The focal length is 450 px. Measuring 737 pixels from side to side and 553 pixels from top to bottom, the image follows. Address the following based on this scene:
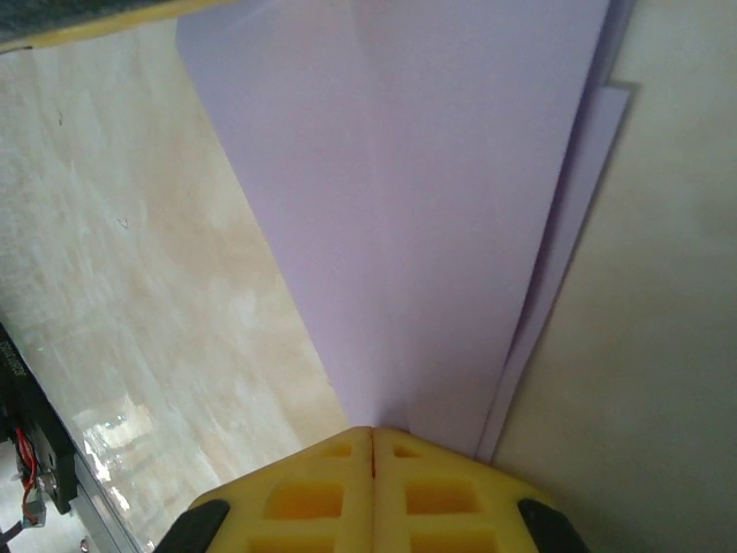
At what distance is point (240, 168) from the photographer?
0.343ft

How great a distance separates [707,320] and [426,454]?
0.153 ft

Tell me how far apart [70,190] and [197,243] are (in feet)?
0.319

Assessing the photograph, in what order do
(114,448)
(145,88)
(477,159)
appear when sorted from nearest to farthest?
(477,159)
(145,88)
(114,448)

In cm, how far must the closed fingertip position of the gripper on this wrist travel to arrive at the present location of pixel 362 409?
0.9

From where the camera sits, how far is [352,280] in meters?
0.089

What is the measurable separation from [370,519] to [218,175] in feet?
0.281

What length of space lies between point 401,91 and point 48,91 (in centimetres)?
17.0

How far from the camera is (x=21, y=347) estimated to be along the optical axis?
0.318 meters

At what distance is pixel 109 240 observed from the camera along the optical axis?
0.166 meters

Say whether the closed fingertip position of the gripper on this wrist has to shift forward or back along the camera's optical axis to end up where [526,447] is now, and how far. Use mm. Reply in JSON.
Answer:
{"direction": "back", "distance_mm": 22}

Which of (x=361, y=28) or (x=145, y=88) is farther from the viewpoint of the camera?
(x=145, y=88)

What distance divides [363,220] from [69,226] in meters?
0.168

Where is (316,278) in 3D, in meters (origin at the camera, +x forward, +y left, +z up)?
(0.096, 0.011, 0.001)

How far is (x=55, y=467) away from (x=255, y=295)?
27.6 cm

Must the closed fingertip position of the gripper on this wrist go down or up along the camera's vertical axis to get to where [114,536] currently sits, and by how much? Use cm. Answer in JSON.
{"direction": "down", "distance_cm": 11.4}

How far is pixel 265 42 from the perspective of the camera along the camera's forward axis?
9.0cm

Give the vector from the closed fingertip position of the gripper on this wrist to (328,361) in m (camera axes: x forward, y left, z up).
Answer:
(0.006, 0.009, 0.018)

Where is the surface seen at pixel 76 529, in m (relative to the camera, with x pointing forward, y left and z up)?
(0.304, 0.198, -0.168)

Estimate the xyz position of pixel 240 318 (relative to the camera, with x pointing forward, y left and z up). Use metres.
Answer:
(0.119, 0.034, -0.010)

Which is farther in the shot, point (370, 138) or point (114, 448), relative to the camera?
point (114, 448)

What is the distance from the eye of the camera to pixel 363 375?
0.306ft

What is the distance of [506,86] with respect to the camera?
6.2 centimetres

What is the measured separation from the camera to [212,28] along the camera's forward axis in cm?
10.0

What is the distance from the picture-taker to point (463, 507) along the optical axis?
71 millimetres

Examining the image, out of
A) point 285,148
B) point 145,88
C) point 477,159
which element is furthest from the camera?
point 145,88

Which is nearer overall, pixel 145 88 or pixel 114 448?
pixel 145 88
